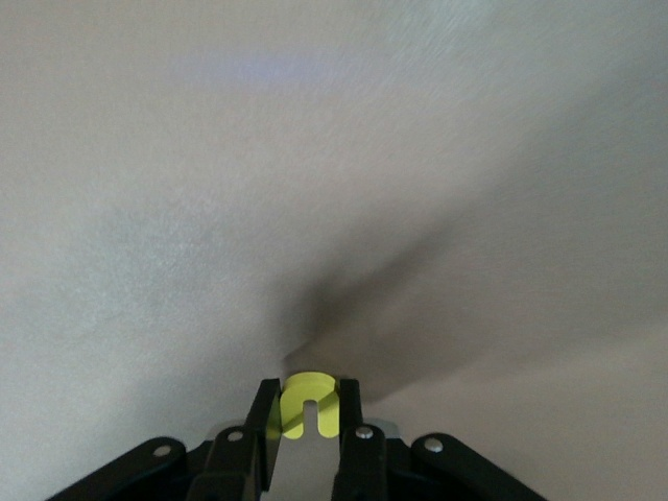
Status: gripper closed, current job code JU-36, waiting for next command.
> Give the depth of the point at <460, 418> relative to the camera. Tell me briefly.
Roughly 6.7 in.
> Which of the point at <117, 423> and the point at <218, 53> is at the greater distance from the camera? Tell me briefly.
I'd go with the point at <117, 423>.
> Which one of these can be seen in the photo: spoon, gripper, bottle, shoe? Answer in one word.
Gripper
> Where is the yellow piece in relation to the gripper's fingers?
The yellow piece is held between the two black gripper fingers.
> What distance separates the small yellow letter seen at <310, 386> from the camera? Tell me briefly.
I'd say 6.1 in.
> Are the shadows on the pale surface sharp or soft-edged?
Soft-edged
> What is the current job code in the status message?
JU-36
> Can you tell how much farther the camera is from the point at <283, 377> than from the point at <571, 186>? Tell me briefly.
By about 1.2 in.
